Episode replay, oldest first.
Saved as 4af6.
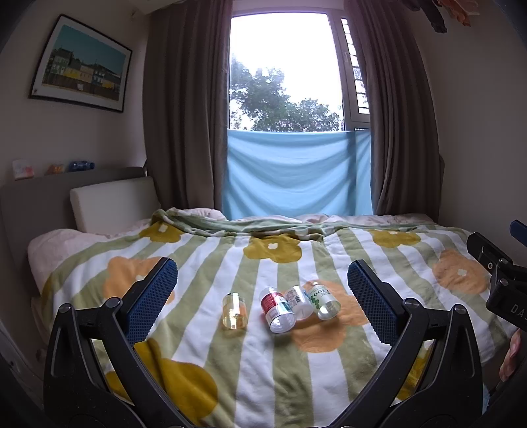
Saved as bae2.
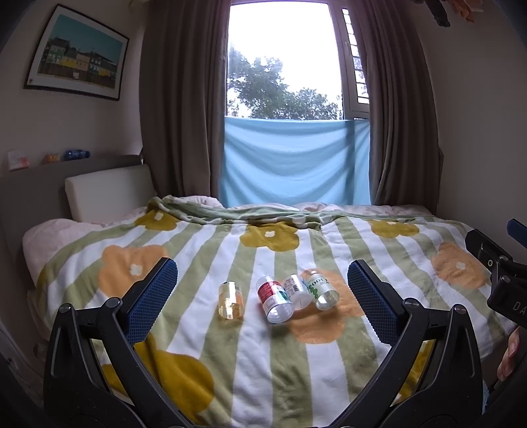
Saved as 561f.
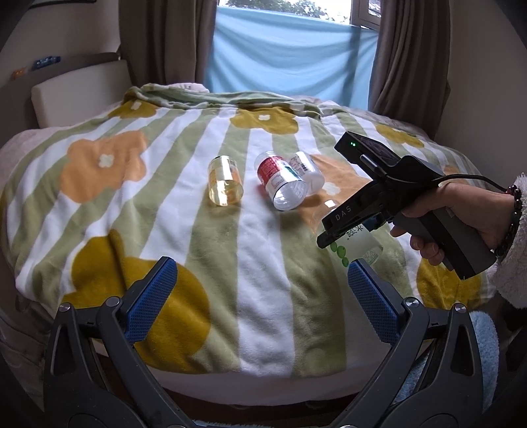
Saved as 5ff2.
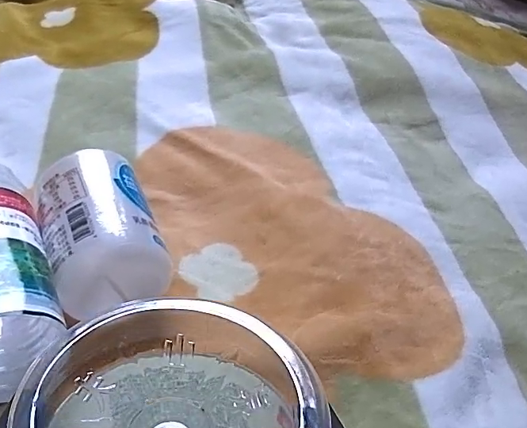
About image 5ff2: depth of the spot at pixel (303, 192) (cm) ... 33.4
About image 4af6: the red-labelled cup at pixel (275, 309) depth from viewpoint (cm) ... 41.2
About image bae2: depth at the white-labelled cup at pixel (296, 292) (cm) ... 43.9
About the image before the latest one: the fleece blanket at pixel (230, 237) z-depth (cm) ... 29.2
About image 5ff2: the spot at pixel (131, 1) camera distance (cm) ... 53.6
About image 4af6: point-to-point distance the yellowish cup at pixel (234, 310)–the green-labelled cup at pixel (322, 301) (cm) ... 21.0
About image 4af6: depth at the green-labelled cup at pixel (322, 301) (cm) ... 43.2
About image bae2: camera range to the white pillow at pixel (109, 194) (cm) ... 82.7
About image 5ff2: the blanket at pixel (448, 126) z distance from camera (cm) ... 43.9
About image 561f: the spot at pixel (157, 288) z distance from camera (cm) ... 8.5
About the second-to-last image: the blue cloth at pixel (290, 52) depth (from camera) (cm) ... 99.3
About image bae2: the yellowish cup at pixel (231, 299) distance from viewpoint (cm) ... 41.6
